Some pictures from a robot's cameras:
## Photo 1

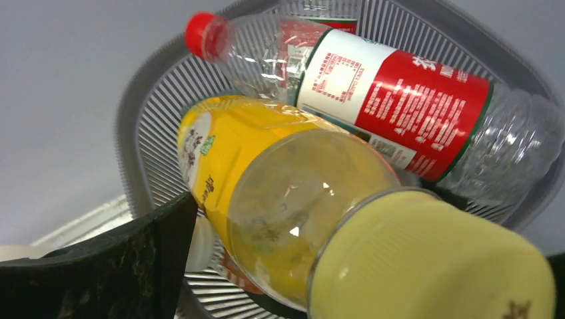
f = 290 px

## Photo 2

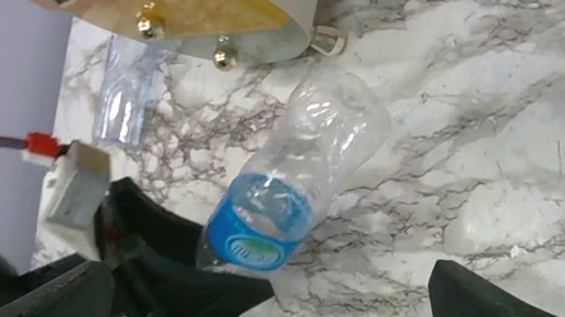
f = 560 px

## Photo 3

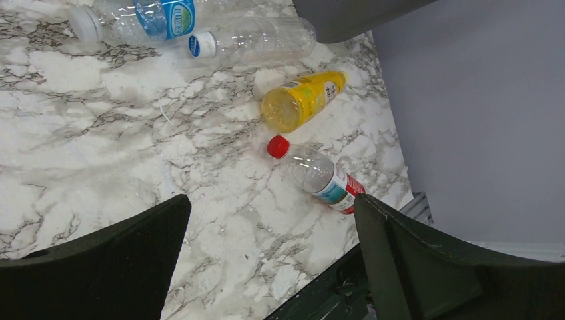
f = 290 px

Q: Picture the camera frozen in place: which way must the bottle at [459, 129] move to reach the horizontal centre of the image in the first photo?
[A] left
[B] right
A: A
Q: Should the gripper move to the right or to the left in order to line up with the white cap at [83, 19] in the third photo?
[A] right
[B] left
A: B
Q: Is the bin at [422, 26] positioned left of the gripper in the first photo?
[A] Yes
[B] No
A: B
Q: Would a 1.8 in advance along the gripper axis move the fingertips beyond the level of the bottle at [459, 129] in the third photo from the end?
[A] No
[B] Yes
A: B
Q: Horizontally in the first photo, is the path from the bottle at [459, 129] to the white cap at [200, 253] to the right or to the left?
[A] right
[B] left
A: B
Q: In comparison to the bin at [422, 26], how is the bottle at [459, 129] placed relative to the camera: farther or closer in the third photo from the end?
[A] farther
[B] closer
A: B
